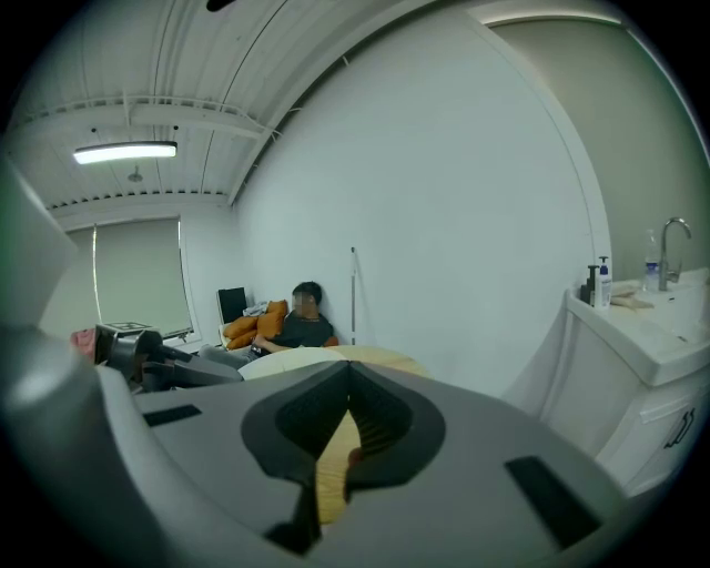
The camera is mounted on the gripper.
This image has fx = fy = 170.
### Could you estimate how far the table at (372, 357) is from the camera?
Approximately 0.52 meters.

### How much distance lies between the point at (318, 331) and the point at (280, 193), point to point?
Looks like 1.37 meters.

### Of the point at (292, 263) and the point at (488, 333), is the latter farther from the camera? True or false?
False.

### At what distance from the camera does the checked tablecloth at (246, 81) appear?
I'd need a view that shows the checked tablecloth, and this one doesn't.

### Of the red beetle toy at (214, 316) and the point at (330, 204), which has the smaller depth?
I'd need a view that shows the red beetle toy, and this one doesn't.

